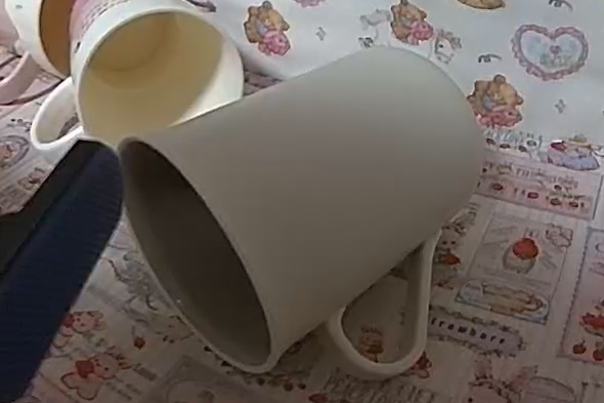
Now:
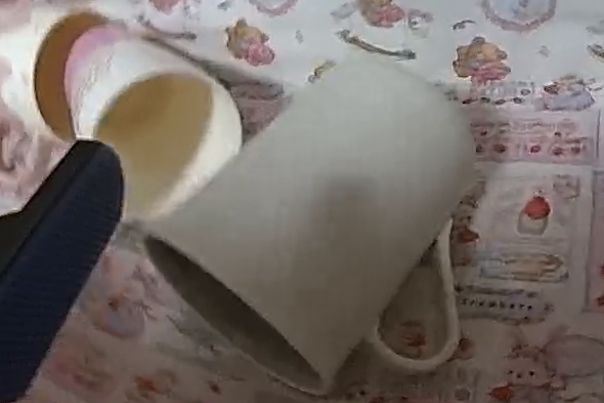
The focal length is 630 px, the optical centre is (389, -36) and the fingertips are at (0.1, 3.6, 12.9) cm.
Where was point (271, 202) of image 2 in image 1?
[282, 140]
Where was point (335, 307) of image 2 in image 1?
[312, 273]
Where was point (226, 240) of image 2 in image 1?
[222, 167]
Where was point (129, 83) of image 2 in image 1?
[147, 12]
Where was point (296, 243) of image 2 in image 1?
[295, 189]
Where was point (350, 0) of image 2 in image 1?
[384, 7]
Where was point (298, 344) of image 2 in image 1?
[265, 298]
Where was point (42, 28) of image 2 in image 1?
out of view
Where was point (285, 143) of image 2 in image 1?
[302, 95]
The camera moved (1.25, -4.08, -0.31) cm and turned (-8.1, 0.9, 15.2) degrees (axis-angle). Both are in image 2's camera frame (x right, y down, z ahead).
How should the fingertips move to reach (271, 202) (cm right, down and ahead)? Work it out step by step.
In image 1: (282, 140)
Lens distortion: large, but it mostly cancels out here
Corrected for the turn = (282, 140) rotated by (8.1, -0.9, -15.2) degrees = (312, 71)
Disparity in y = 71 - 202 = -131 px
Pixels from centre = 71 - (-36) = 107 px
Depth = (focal length · move down - pixels from centre · move ahead) / disparity = (630 · (-4.08) - 107 · (-0.31)) / (-131) = (-2570.4 - (-33.17)) / (-131) = -2537.23 / (-131) = 19.4 cm
Right of the camera ≈ -3.9 cm
Down from the camera ≈ 7.8 cm
Offset = (right, down, depth) - fingertips = (-3.9, 7.8, 19.4) - (0.1, 3.6, 12.9) = (-4.0, 4.2, 6.5) cm
Would the fingertips close on that exact spot? no
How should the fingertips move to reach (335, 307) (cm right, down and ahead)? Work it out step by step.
In image 1: (312, 273)
Lens distortion: too large to triangulate
Estimated depth ≈ 17.2 cm
Right of the camera ≈ -1.7 cm
Down from the camera ≈ 10.5 cm
Offset = (right, down, depth) - fingertips = (-1.7, 10.5, 17.2) - (0.1, 3.6, 12.9) = (-1.8, 6.9, 4.3) cm
Would the fingertips close on that exact spot? no
